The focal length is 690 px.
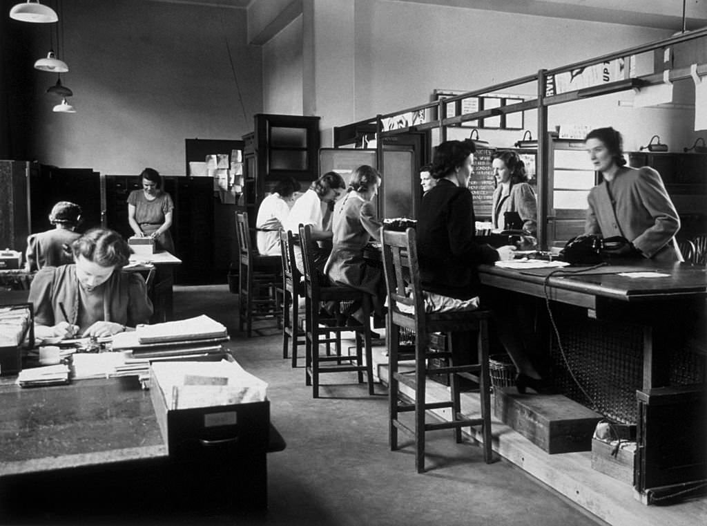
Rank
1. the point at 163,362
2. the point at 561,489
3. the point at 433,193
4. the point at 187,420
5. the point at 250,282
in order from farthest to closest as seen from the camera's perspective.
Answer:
1. the point at 250,282
2. the point at 433,193
3. the point at 561,489
4. the point at 163,362
5. the point at 187,420

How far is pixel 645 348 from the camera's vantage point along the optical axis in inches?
108

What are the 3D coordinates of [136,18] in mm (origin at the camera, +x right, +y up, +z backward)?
(-3423, 3852, -10938)

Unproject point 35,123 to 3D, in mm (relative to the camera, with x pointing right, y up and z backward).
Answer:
(-4868, 2135, -10625)

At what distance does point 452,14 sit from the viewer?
363 inches

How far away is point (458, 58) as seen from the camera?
9258 mm

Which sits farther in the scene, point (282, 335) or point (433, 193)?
point (282, 335)

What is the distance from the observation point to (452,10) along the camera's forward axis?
920cm

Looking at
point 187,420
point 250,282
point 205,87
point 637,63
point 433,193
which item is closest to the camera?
point 187,420

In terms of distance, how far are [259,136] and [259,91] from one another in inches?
131

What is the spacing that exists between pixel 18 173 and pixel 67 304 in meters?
4.96

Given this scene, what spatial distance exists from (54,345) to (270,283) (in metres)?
4.63

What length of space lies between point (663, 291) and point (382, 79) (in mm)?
6817

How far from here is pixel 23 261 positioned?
20.8 feet

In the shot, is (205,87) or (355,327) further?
(205,87)

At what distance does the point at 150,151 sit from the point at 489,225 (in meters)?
6.16

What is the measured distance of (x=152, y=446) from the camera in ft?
5.20

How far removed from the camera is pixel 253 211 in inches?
367

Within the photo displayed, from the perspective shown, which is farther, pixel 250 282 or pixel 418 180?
pixel 418 180

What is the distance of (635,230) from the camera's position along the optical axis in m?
3.98

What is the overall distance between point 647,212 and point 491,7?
6072mm

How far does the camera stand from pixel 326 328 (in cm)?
468

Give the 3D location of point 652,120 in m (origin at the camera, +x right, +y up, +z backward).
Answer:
(4.31, 2.05, -10.02)
